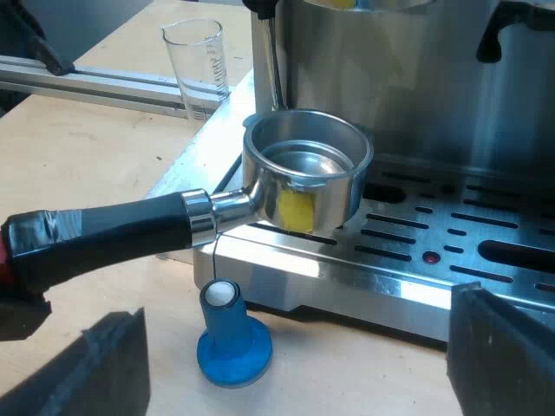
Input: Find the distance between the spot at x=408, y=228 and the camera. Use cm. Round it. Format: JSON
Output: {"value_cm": 36}
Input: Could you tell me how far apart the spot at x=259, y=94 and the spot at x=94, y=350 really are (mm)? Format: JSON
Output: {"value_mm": 355}
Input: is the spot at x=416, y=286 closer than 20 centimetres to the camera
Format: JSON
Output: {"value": false}
